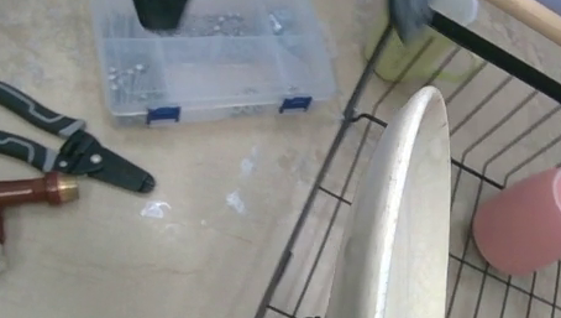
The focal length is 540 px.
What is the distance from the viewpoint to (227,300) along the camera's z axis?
43.9cm

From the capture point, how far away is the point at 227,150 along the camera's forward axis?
50.1 centimetres

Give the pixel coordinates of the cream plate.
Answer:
[394, 249]

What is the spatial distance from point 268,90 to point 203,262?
0.16m

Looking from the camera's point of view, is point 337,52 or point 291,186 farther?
point 337,52

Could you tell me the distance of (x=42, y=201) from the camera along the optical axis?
426 mm

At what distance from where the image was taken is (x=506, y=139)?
59.3cm

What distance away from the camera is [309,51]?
1.715 feet

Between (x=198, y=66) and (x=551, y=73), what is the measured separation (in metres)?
0.46

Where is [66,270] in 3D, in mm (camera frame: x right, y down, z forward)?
(-160, 85, 422)

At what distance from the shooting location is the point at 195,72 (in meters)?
0.48

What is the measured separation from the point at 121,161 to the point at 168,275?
0.10 meters

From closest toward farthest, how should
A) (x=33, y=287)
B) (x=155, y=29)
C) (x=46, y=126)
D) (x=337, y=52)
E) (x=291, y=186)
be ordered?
(x=155, y=29) < (x=33, y=287) < (x=46, y=126) < (x=291, y=186) < (x=337, y=52)

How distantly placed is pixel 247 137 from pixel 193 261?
0.420 ft

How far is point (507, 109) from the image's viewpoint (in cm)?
61.4

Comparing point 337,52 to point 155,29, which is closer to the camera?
point 155,29

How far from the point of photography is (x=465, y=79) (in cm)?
56.7

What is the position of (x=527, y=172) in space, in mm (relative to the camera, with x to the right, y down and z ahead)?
(280, 15, 579)
